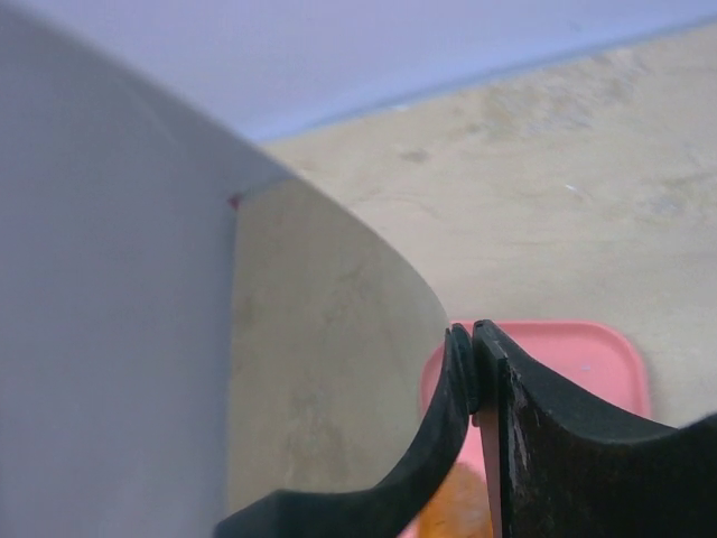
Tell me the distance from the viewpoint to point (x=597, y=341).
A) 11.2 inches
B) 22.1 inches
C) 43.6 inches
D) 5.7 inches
A
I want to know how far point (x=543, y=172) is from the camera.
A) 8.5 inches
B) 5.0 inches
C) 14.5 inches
C
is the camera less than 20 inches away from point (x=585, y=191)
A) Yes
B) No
A
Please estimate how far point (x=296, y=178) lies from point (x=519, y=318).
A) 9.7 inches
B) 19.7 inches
A
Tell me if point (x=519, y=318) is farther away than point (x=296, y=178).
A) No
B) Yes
A
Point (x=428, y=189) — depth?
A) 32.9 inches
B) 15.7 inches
B
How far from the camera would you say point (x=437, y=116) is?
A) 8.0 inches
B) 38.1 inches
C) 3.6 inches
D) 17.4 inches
D
